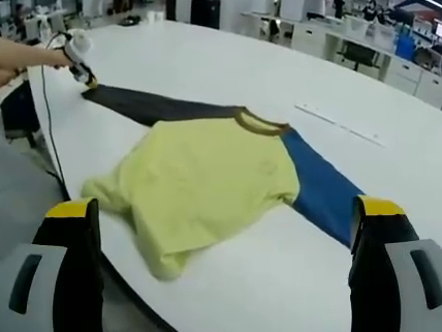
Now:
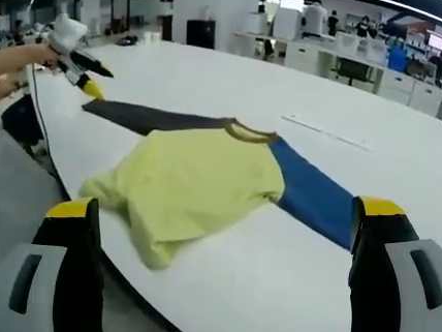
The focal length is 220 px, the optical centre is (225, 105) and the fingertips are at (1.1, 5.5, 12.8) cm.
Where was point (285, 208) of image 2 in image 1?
[299, 210]
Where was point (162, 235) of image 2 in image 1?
[171, 245]
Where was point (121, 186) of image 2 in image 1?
[125, 190]
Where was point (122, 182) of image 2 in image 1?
[125, 184]
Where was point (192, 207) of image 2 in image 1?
[201, 210]
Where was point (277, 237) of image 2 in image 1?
[290, 242]
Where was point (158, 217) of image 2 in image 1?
[165, 222]
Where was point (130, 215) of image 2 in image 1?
[135, 222]
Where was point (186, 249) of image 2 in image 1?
[196, 257]
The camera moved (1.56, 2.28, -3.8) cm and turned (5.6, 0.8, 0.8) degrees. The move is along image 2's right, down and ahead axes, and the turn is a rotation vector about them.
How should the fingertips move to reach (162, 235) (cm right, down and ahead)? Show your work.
Same point in image 1: (171, 245)
Lens distortion: too large to triangulate
Depth ≈ 24.3 cm
Right of the camera ≈ -8.3 cm
Down from the camera ≈ 17.0 cm
From the fingertips = (right, down, depth) - fingertips = (-8.3, 17.0, 24.3) - (1.1, 5.5, 12.8) = (-9.4, 11.5, 11.5) cm
Between the fingers? no
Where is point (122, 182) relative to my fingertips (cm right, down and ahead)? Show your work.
Same point in image 1: (125, 184)
Lens distortion: large, but it mostly cancels out here
Corrected for the turn = (125, 184) rotated by (-5.6, -0.8, -0.8) degrees = (118, 211)
Parallax in y = 211 - 182 = 29 px
Pixels from centre = 211 - 105 = 106 px
Depth = (focal length · move down - pixels from centre · move ahead) / parallax = (220 · 2.28 - 106 · (-3.8)) / 29 = (501.6 - (-402.8)) / 29 = 904.4 / 29 = 31.2 cm
Right of the camera ≈ -16.7 cm
Down from the camera ≈ 12.4 cm
From the fingertips = (right, down, depth) - fingertips = (-16.7, 12.4, 31.2) - (1.1, 5.5, 12.8) = (-17.8, 6.9, 18.4) cm
Between the fingers? no
